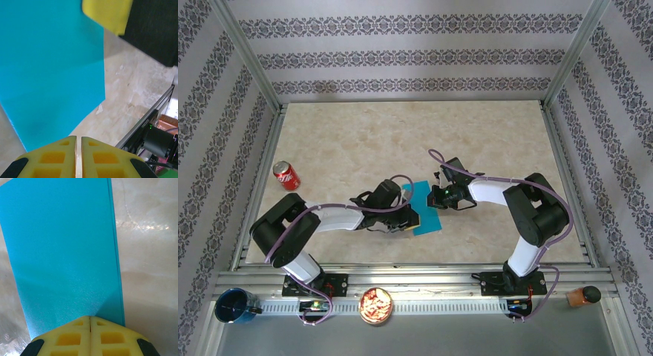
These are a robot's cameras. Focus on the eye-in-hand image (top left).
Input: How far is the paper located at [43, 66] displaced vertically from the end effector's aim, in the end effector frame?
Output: It's 4.5 centimetres up.
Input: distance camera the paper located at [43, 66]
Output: Looks like 9.3 centimetres.
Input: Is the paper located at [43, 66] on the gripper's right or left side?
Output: From what I can see, left.
